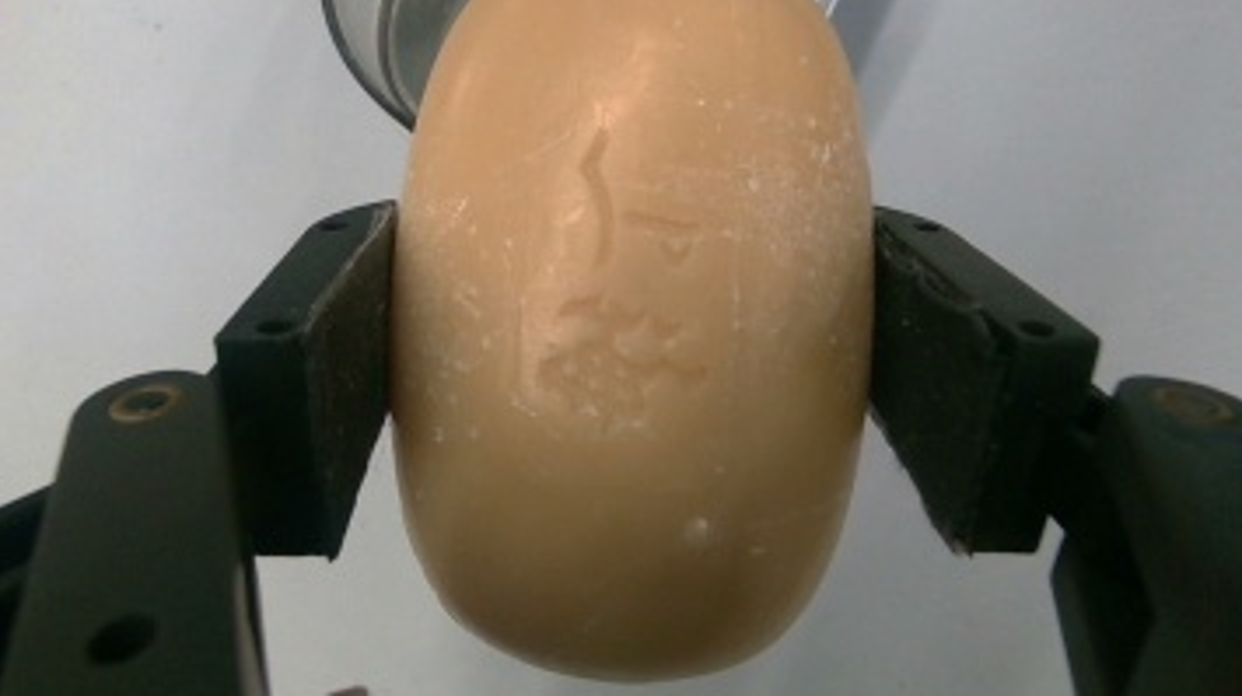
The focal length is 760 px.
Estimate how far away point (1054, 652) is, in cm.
15.6
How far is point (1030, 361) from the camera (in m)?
0.071
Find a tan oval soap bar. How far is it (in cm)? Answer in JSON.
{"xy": [631, 267], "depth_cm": 7.9}
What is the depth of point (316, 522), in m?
0.077
